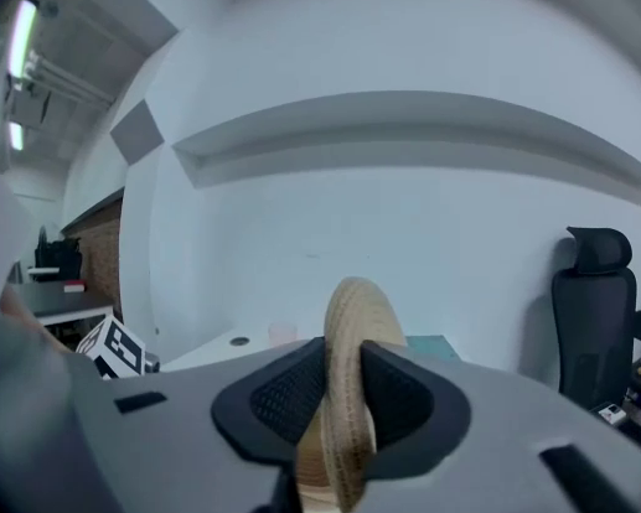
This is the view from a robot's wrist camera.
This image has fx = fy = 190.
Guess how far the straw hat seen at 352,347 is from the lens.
about 4.0 in
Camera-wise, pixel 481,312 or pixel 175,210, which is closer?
pixel 481,312
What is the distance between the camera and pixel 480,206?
about 17.8 in
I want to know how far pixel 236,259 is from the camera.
about 27.4 in
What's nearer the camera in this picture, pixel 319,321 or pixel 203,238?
pixel 319,321
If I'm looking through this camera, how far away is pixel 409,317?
about 20.8 in
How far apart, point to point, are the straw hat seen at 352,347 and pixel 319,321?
about 21.1 in
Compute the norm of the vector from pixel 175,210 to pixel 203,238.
about 6.8 in
